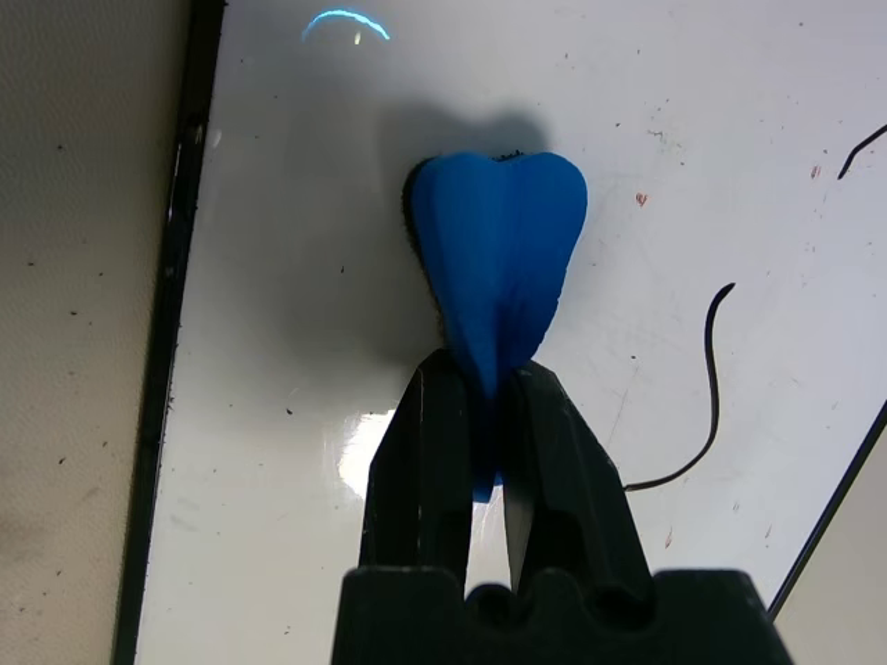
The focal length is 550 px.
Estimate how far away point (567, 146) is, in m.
0.12
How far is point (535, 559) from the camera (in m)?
0.08
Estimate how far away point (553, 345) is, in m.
0.14
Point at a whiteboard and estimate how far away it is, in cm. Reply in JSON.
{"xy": [665, 123], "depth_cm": 12.9}
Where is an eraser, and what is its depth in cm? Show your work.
Position in the image: (496, 247)
Opposite edges: (496, 160), (496, 395)
Apparent span = 395 - 160 = 235 px
Real span: about 4.6 cm
Distance from the camera = focal length * real span / apparent span = 550 * 4.6 / 235 = 10.8 cm
